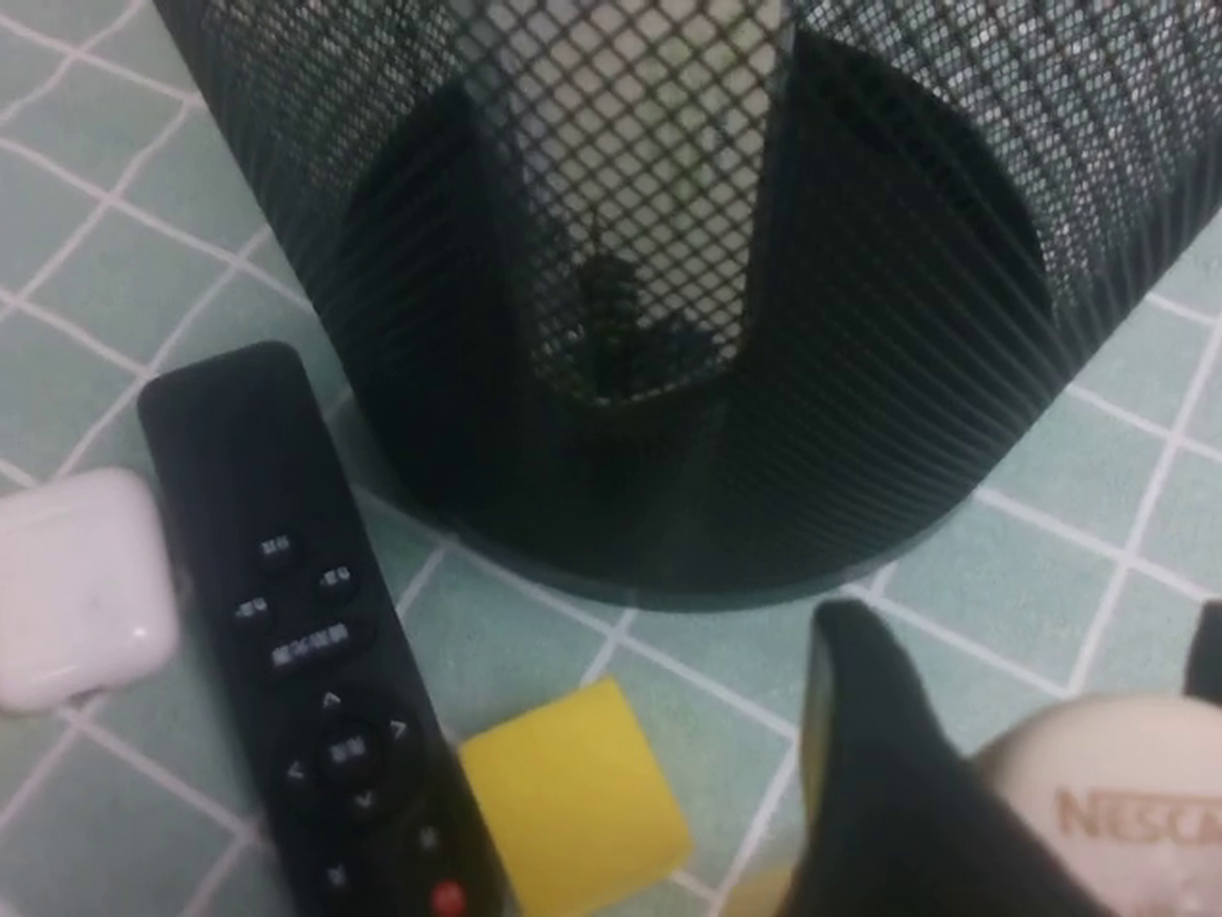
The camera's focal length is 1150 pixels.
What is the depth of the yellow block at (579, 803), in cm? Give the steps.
Physical size ≈ 3.7 cm
Opposite edges: (495, 841), (659, 768)
Size in pixels = √((659 - 495)² + (841 - 768)²) = 180 px
Depth = focal length · physical size / size in pixels = 1150 · 3.7 / 180 = 23.6 cm
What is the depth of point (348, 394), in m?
0.319
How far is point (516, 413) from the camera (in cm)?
22.2
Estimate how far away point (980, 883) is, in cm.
6.3
